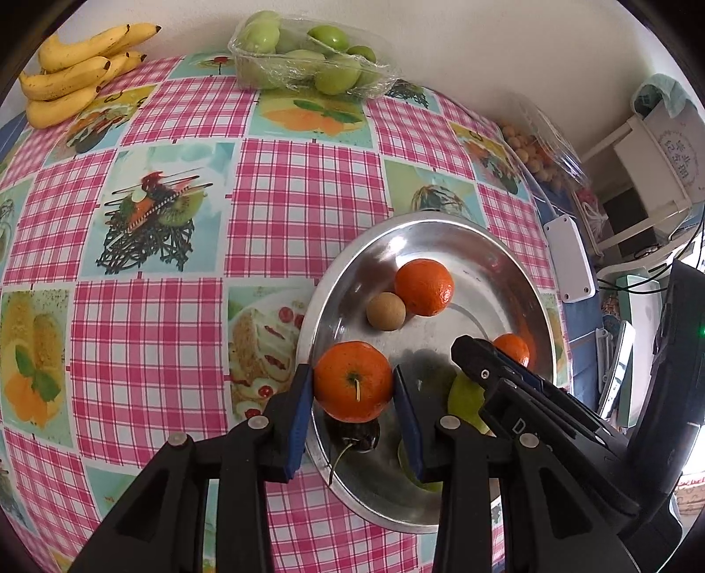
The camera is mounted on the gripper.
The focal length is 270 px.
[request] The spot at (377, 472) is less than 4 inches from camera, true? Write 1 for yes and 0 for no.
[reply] 0
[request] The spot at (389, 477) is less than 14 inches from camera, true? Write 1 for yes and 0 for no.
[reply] 1
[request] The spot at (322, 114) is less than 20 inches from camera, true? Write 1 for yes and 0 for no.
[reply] 1
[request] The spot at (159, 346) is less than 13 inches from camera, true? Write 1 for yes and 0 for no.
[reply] 1
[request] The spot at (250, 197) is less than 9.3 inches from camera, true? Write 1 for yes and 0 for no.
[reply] 1
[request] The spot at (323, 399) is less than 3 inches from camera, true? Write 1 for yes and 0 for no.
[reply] 0
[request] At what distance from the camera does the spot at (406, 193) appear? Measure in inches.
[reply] 8.8 inches
